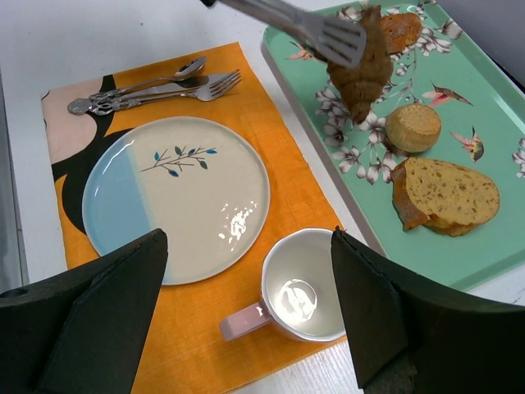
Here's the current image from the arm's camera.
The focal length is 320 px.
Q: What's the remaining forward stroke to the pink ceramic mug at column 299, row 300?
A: 4.4 cm
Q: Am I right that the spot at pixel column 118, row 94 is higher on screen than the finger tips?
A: yes
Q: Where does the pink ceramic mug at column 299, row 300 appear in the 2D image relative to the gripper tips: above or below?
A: below
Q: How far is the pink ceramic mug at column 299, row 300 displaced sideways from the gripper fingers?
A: right 4.2 cm
